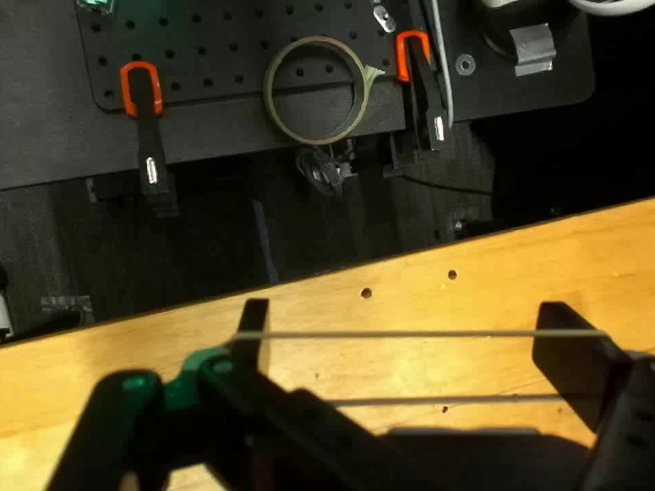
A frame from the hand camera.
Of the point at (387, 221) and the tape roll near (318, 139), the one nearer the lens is the tape roll near (318, 139).
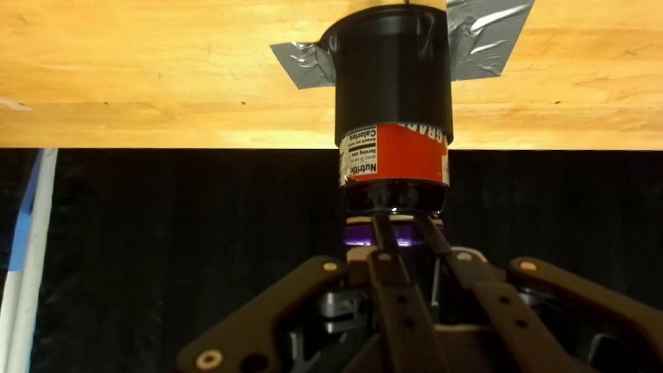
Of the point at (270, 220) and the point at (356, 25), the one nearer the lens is the point at (356, 25).
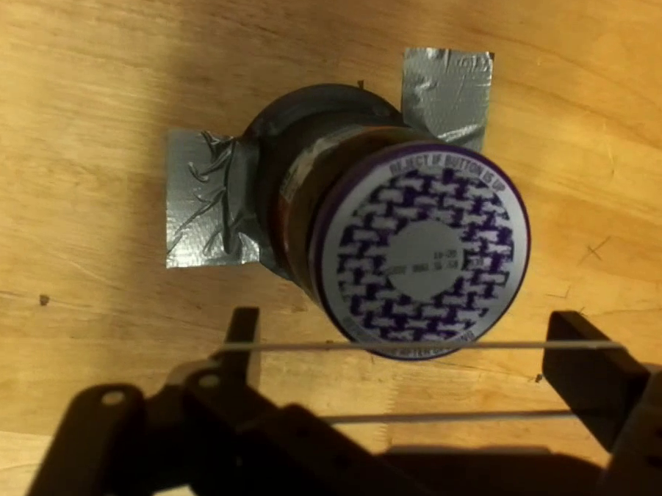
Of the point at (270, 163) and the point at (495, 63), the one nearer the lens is the point at (270, 163).
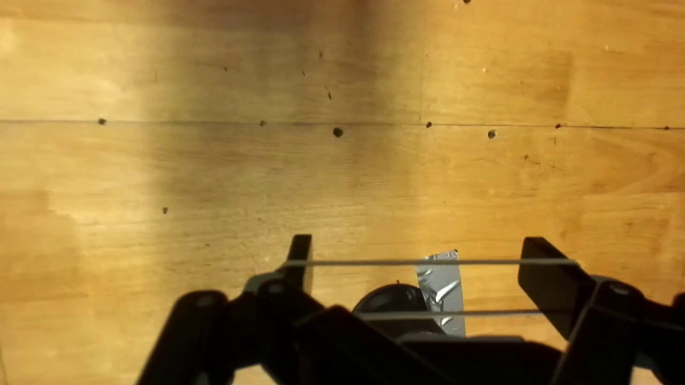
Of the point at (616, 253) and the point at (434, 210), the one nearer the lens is the point at (434, 210).
